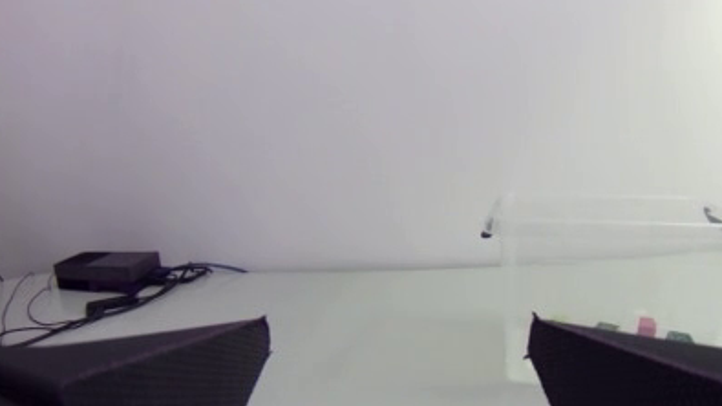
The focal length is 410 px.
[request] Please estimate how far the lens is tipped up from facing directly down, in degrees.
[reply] 81°
